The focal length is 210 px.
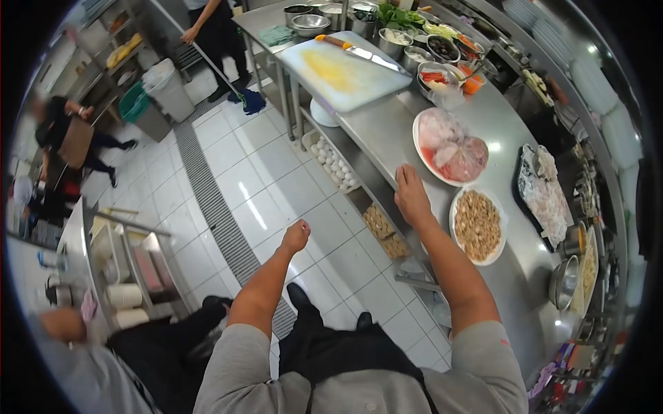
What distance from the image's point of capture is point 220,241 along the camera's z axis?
4.265 ft

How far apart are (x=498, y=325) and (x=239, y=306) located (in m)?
0.46

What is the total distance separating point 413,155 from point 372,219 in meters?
0.53

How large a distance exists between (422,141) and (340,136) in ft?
1.57

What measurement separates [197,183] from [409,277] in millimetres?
1609

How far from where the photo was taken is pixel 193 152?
143.4 centimetres

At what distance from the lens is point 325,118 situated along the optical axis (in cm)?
93.7

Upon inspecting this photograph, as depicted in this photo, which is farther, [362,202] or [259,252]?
[259,252]

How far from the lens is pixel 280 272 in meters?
0.48

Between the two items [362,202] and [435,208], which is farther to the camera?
[362,202]

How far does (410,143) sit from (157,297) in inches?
64.23

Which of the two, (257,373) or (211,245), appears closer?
(257,373)

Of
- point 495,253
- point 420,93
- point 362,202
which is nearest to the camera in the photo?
point 495,253

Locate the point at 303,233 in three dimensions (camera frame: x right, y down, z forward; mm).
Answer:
(-82, 77, 625)

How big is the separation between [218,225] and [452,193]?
1377 millimetres

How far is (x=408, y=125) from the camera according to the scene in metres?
0.60

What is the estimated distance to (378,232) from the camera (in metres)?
1.09

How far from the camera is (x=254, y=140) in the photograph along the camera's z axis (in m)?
1.49

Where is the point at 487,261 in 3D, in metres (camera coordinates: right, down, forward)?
(0.441, 0.153, 0.463)

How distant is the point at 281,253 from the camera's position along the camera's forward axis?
1.713 feet

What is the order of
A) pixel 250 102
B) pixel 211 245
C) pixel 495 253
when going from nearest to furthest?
pixel 495 253, pixel 211 245, pixel 250 102

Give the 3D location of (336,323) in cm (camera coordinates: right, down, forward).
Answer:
(3.4, 70.7, 115.2)

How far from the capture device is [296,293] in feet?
4.02
